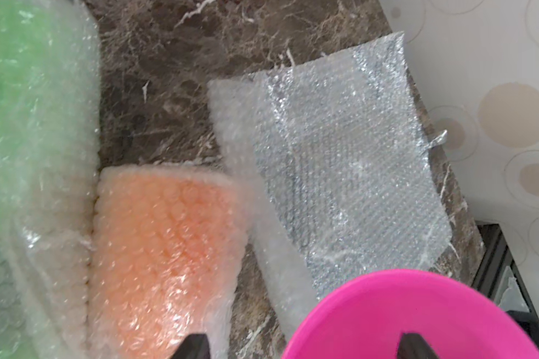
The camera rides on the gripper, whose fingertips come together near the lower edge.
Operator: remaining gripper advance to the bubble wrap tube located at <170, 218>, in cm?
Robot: Approx. 10.9 cm
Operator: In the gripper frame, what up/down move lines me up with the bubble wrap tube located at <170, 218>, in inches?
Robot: Down by 1.7 in
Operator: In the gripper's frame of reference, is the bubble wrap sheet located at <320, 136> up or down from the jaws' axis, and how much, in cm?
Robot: Down by 9.7 cm
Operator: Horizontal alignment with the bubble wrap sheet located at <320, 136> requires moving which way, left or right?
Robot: Right
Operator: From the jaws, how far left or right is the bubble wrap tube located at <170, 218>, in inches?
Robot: Left by 3.0 in
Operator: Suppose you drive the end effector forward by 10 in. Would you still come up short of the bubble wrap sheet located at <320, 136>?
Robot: Yep
